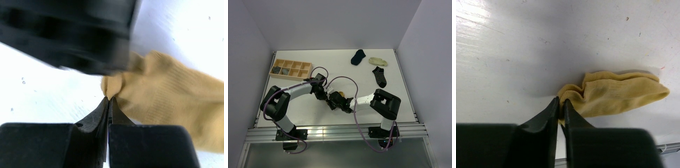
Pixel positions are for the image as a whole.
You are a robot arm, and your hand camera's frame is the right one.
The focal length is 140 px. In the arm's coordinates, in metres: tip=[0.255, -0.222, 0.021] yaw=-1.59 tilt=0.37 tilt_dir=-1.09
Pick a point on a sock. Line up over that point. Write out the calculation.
Sock: at (620, 94)
Going straight down, the gripper lands at: (559, 94)
Offset right in the image ≈ 0.074 m
Offset up in the image ≈ -0.009 m
Image right, in the arm's axes = (cos(yaw), sin(yaw)) = (cos(-1.59), sin(-1.59)) = (-0.019, -1.000)
Image up, in the arm's axes = (-sin(yaw), cos(yaw)) = (1.000, -0.019)
Move = offset right × image right + offset up × image up = 0.074 × (-0.019, -1.000) + (-0.009) × (1.000, -0.019) = (-0.010, -0.074) m
New position = tip + move = (0.255, -0.222) + (-0.010, -0.074) = (0.245, -0.296) m
Distance to move = √((-0.010)² + (-0.074)²) = 0.075 m
Lined up already (within 0.02 m)? 0.075 ≥ 0.02, so no
